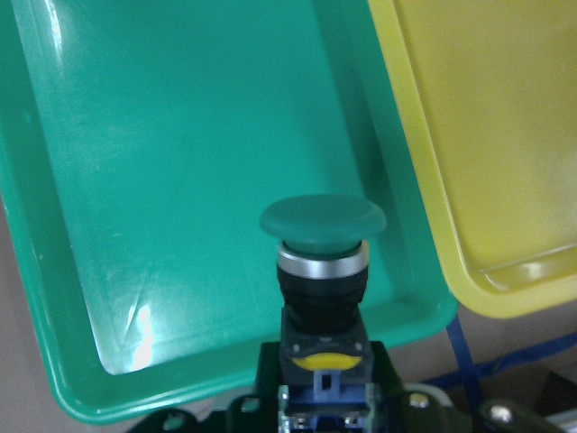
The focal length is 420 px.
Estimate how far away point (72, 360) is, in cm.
25.2
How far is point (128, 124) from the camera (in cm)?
27.1
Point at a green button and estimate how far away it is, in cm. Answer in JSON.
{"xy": [323, 225], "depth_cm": 12.8}
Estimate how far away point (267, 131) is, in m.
0.273
